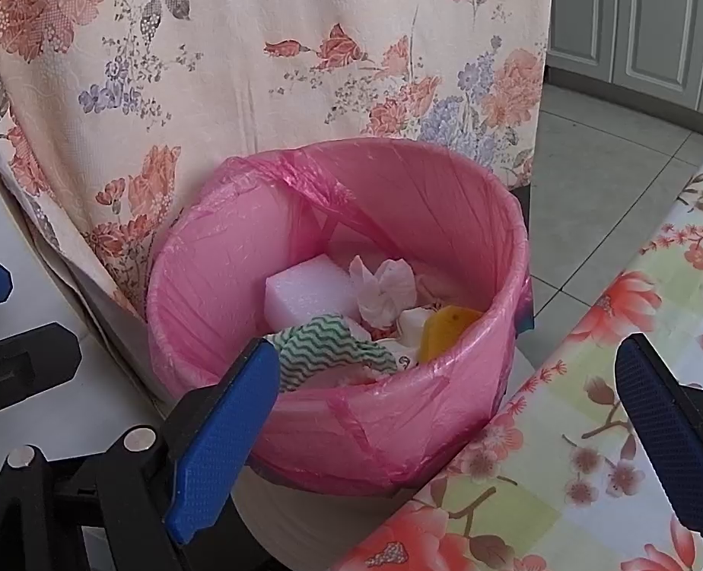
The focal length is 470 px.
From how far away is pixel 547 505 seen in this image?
213 mm

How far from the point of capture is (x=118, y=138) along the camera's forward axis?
0.299 meters

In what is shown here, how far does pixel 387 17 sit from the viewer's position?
15.59 inches

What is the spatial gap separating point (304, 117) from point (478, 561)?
1.274 feet

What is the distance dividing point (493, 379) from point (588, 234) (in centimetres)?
108.3

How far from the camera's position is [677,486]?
63 mm

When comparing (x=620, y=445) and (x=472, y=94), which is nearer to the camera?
(x=620, y=445)

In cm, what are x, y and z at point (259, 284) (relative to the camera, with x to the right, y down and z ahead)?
(-7.9, 0.1, 39.8)

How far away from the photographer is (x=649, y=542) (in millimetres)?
178

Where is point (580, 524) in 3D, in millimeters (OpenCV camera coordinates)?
(109, 128, 199)

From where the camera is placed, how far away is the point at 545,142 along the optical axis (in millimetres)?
1501

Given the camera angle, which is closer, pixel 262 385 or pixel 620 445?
pixel 262 385

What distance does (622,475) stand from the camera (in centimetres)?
20.9

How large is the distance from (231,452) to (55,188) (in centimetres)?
31.4

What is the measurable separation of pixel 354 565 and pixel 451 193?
256 millimetres

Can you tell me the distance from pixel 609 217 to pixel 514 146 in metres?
0.723

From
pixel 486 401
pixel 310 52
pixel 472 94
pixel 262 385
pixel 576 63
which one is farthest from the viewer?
pixel 576 63

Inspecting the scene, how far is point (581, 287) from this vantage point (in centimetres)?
103.9

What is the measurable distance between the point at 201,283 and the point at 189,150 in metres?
0.121

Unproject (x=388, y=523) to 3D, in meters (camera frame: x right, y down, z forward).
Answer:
(0.014, 0.129, 0.231)

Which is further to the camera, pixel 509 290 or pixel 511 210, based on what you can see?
pixel 511 210

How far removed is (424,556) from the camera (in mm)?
212

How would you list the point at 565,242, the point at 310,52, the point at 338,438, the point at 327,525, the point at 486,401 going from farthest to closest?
the point at 565,242 → the point at 310,52 → the point at 327,525 → the point at 486,401 → the point at 338,438
